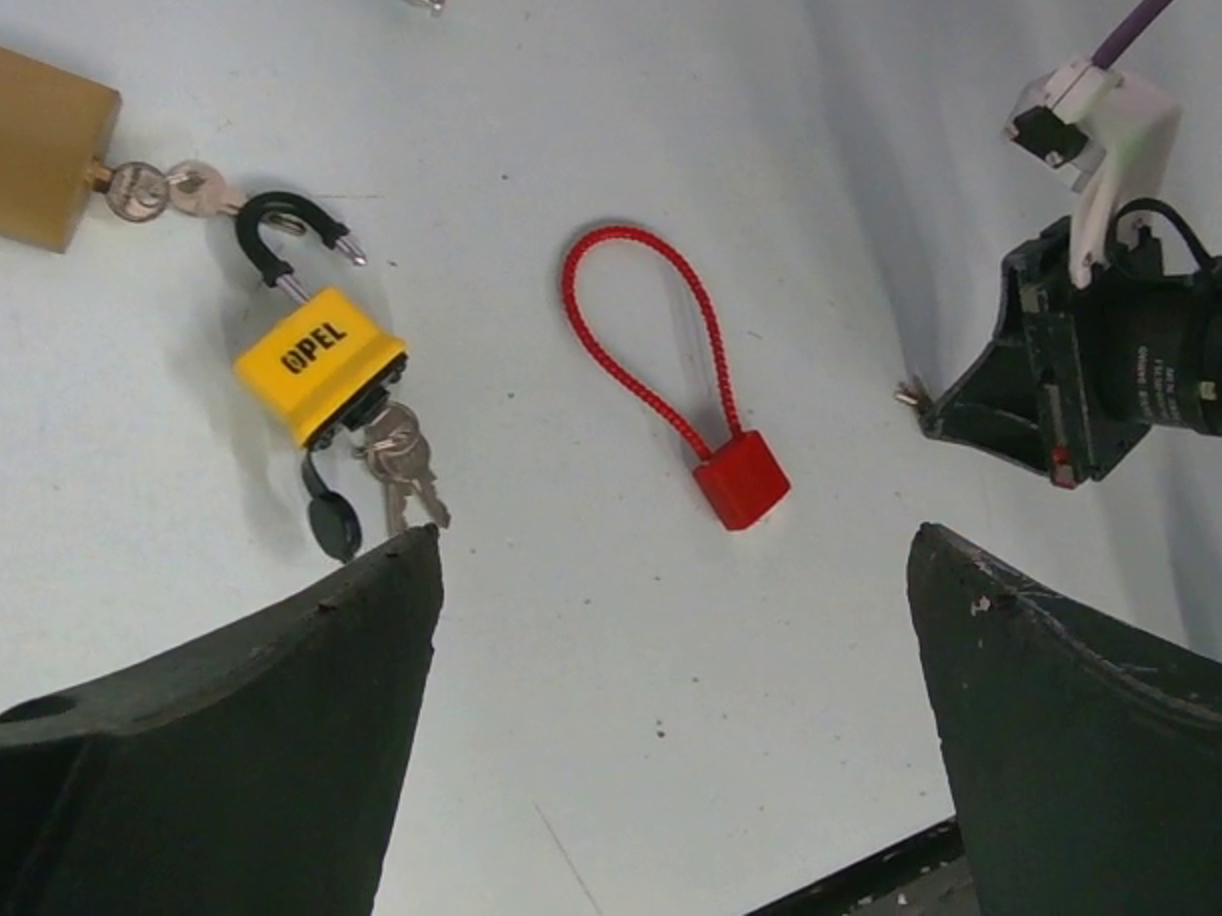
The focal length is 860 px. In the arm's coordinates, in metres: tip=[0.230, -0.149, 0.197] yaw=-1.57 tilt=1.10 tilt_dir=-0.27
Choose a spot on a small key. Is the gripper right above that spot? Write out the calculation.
Small key: pixel (207, 197)
Where the gripper would land: (442, 566)
Gap right in the image ~ -0.087 m
Gap up in the image ~ 0.125 m
Image right, in the arm's axes = (cos(yaw), sin(yaw)) = (cos(-1.57), sin(-1.57)) = (0.001, -1.000)
Image up, in the arm's axes = (-sin(yaw), cos(yaw)) = (1.000, 0.001)
Move = gap right * image right + gap up * image up = -0.087 * (0.001, -1.000) + 0.125 * (1.000, 0.001) = (0.125, 0.087) m
New position = tip + move = (0.230, -0.149) + (0.125, 0.087) = (0.355, -0.062) m
Length of the move = sqrt(0.125**2 + 0.087**2) = 0.152 m
Lined up (within 0.02 m)? 0.152 >= 0.02, so no
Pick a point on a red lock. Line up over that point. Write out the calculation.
Red lock: pixel (743, 481)
Where the gripper would land: (442, 566)
Gap right in the image ~ 0.118 m
Gap up in the image ~ 0.035 m
Image right, in the arm's axes = (cos(yaw), sin(yaw)) = (cos(-1.57), sin(-1.57)) = (0.001, -1.000)
Image up, in the arm's axes = (-sin(yaw), cos(yaw)) = (1.000, 0.001)
Move = gap right * image right + gap up * image up = 0.118 * (0.001, -1.000) + 0.035 * (1.000, 0.001) = (0.035, -0.118) m
New position = tip + move = (0.230, -0.149) + (0.035, -0.118) = (0.265, -0.267) m
Length of the move = sqrt(0.035**2 + (-0.118)**2) = 0.123 m
Lined up to begin with (within 0.02 m)? 0.123 >= 0.02, so no
